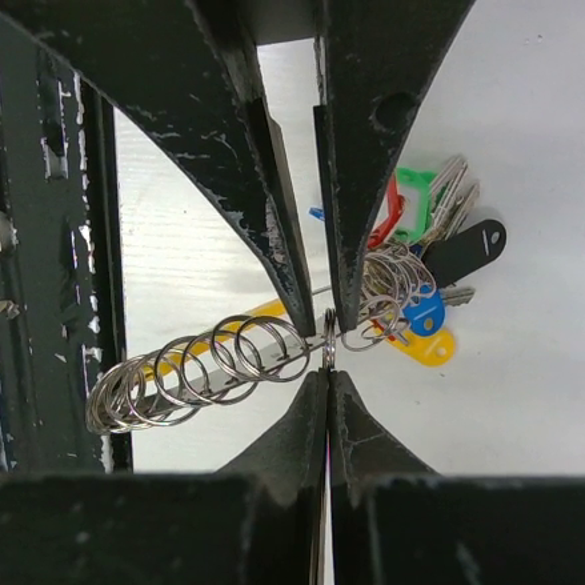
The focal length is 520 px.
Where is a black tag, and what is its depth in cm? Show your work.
Pixel: (465, 247)
Edges: (457, 233), (477, 268)
Span in pixels = √((477 − 457)² + (268 − 233)²) = 40 px
Actual span ≈ 2.0 cm
Depth = focal length × actual span / span in pixels = 520 × 2.0 / 40 = 26.0 cm
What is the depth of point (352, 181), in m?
0.100
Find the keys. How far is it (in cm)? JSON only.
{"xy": [449, 184], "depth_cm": 24.7}
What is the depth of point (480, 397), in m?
0.284
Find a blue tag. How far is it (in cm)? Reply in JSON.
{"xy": [423, 315], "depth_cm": 25.1}
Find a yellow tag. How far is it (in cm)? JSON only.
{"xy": [425, 348], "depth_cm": 27.4}
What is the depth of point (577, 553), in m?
0.031
